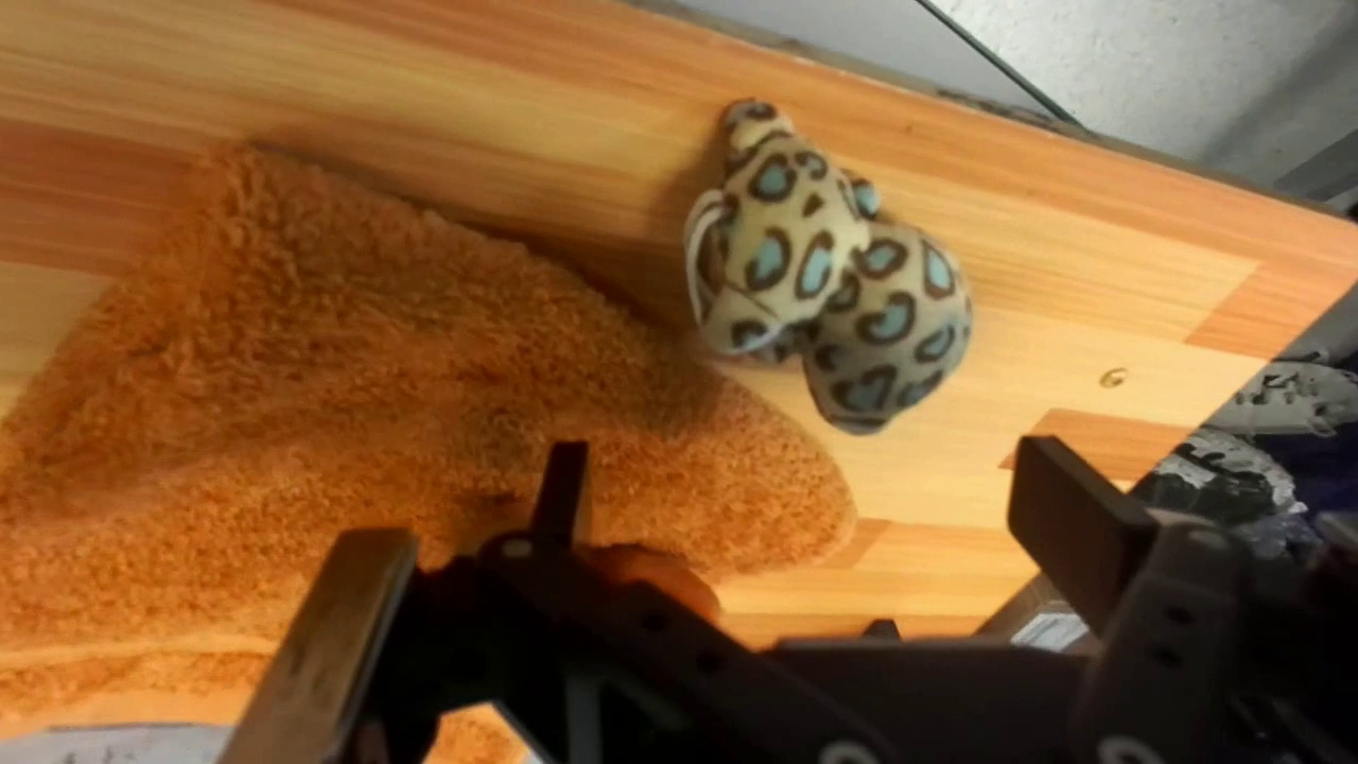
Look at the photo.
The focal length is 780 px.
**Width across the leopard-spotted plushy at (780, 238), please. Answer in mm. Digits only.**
62

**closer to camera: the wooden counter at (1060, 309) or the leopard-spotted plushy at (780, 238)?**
leopard-spotted plushy

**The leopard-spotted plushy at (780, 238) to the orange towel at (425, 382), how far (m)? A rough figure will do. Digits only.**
0.08

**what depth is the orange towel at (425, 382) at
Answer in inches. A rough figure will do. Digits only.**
6

